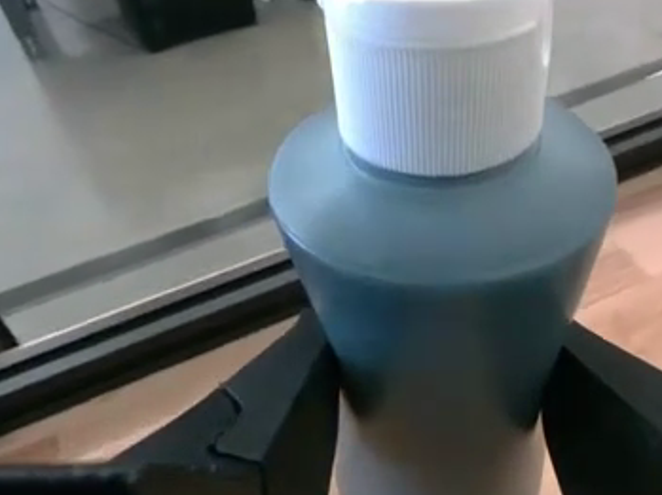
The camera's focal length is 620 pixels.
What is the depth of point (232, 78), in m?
2.175
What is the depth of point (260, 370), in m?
0.081
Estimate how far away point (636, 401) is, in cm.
7.2
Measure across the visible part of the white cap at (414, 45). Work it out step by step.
Actual size ≈ 2.5 cm
Edge pixels: (328, 40), (549, 55)
Size in pixels = √((549 − 328)² + (55 − 40)²) = 222 px
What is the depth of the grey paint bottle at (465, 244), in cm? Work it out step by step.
Actual size ≈ 3.7 cm
Edge pixels: (287, 244), (598, 244)
Size in pixels = 598 − 287 = 311 px
Depth = focal length × actual size ÷ size in pixels = 620 × 3.7 ÷ 311 = 7.4 cm
